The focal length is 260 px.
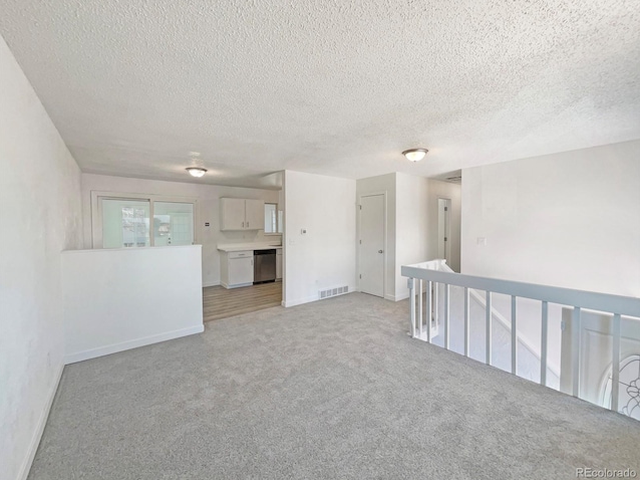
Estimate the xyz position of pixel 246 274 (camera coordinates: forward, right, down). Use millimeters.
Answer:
(6377, -1791, 843)

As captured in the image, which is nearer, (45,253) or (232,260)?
(45,253)

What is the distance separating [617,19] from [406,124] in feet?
4.71

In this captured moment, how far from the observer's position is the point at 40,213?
2.08m

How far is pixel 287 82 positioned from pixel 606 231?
4258mm

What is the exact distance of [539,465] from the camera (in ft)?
5.06

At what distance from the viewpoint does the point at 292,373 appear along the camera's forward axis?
256 centimetres

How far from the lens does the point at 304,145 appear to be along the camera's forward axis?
3.29 meters

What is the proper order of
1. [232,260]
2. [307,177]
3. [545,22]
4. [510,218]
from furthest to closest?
[232,260] > [307,177] > [510,218] > [545,22]

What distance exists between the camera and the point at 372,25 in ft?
4.40

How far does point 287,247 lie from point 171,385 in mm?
2730

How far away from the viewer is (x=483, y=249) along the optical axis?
4431 millimetres

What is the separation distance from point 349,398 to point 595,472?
1.49m

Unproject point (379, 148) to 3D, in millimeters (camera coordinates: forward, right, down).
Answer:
(3439, 778, -1197)

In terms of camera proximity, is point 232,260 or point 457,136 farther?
point 232,260

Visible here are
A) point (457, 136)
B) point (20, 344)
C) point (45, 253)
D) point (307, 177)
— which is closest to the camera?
point (20, 344)

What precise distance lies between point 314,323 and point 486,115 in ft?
10.5

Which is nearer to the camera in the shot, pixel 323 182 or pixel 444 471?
pixel 444 471

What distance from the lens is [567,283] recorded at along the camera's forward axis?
3.63 m

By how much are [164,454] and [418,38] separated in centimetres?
288

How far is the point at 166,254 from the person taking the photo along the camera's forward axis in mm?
3391

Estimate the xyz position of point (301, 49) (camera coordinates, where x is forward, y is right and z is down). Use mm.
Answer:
(1519, -108, -1096)

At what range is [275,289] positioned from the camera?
6065mm
